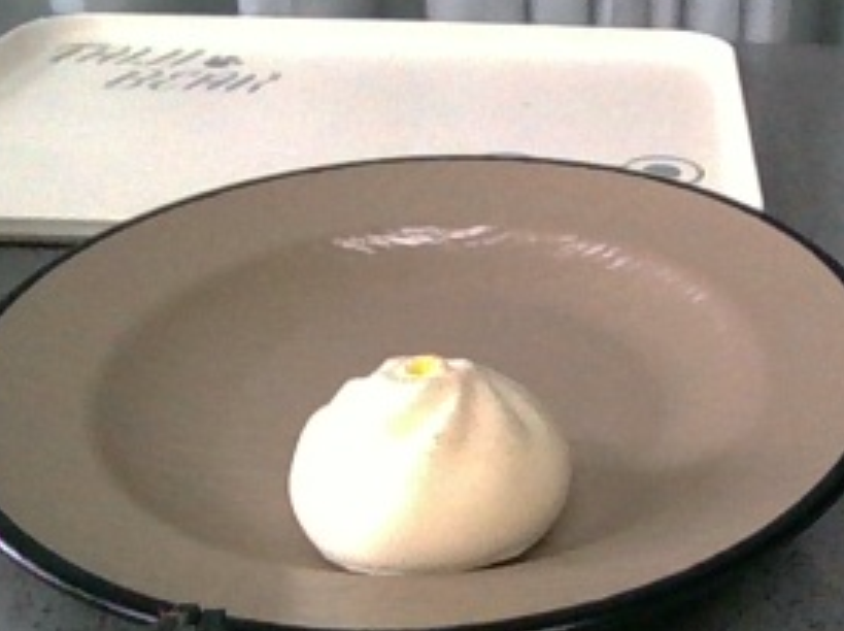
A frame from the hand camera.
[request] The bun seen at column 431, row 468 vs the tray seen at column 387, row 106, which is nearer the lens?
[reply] bun
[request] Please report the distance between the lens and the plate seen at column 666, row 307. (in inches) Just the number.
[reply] 14.0
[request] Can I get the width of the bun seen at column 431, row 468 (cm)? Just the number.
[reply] 5.7
